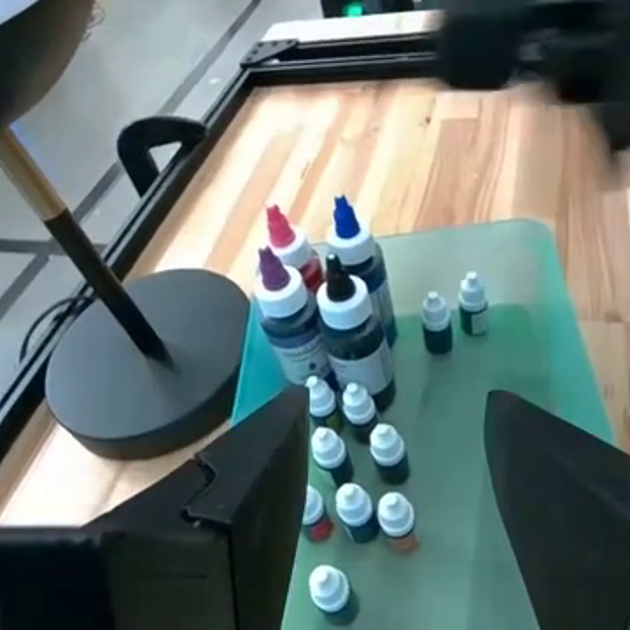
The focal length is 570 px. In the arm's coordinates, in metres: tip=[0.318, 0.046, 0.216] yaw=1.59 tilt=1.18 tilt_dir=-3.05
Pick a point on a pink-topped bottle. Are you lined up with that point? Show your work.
Pink-topped bottle: pixel (291, 247)
Where the gripper would land if it went straight down: below the image
Error right in the image ≈ -0.065 m
Error up in the image ≈ 0.204 m
Image right, in the arm's axes = (cos(yaw), sin(yaw)) = (cos(1.59), sin(1.59)) = (-0.019, 1.000)
Image up, in the arm's axes = (-sin(yaw), cos(yaw)) = (-1.000, -0.019)
Move = error right * image right + error up * image up = -0.065 * (-0.019, 1.000) + 0.204 * (-1.000, -0.019) = (-0.203, -0.069) m
New position = tip + move = (0.318, 0.046) + (-0.203, -0.069) = (0.115, -0.023) m
Distance to move = sqrt((-0.203)^2 + (-0.069)^2) = 0.214 m
Lined up (within 0.02 m)? 0.214 >= 0.02, so no
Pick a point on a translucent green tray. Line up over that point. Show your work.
Translucent green tray: pixel (450, 587)
Where the gripper would land if it went straight down: below the image
Error right in the image ≈ 0.000 m
Error up in the image ≈ 0.050 m
Image right, in the arm's axes = (cos(yaw), sin(yaw)) = (cos(1.59), sin(1.59)) = (-0.019, 1.000)
Image up, in the arm's axes = (-sin(yaw), cos(yaw)) = (-1.000, -0.019)
Move = error right * image right + error up * image up = 0.000 * (-0.019, 1.000) + 0.050 * (-1.000, -0.019) = (-0.050, -0.001) m
New position = tip + move = (0.318, 0.046) + (-0.050, -0.001) = (0.268, 0.045) m
Distance to move = sqrt((-0.050)^2 + (-0.001)^2) = 0.050 m
Lined up to begin with (within 0.02 m)? 0.050 >= 0.02, so no
